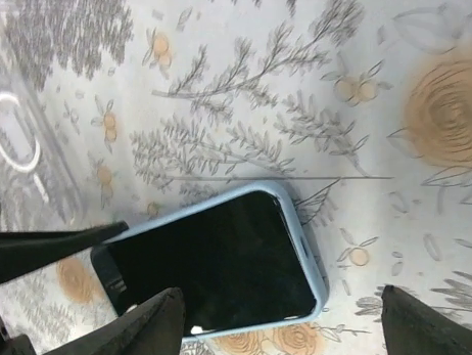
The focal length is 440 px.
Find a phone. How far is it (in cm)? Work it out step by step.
Location: (227, 251)
Endpoints: (184, 210), (230, 333)
Size in pixels = sqrt((230 - 184)**2 + (333 - 210)**2) = 131 px
Real size ~ 7.5 cm
Depth = focal length * real size / size in pixels = 440 * 7.5 / 131 = 25.2 cm
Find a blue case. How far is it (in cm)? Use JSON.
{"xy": [266, 186], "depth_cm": 21.5}
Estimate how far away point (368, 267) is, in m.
0.21
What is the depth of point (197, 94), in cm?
22.8
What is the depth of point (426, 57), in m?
0.17
